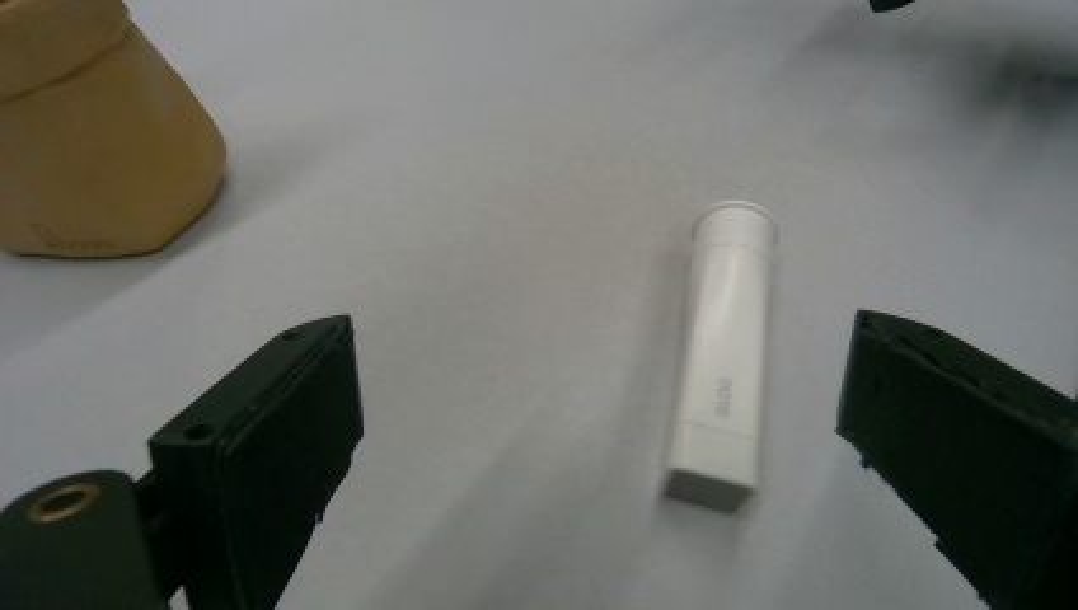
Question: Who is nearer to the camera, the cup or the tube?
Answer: The tube

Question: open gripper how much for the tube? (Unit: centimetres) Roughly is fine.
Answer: Approx. 2 centimeters

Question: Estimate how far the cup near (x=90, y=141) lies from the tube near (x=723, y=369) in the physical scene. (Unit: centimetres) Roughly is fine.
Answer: Approx. 19 centimeters

